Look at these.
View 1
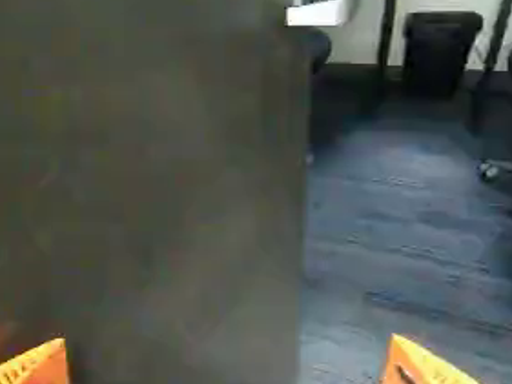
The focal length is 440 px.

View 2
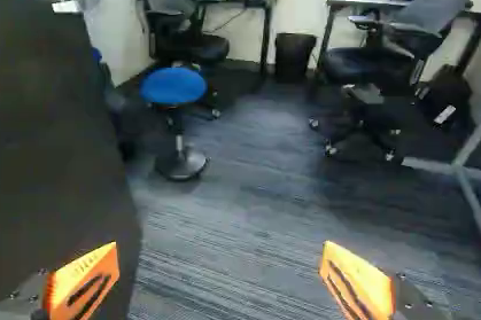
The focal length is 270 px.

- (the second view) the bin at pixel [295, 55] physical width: 1.0 ft
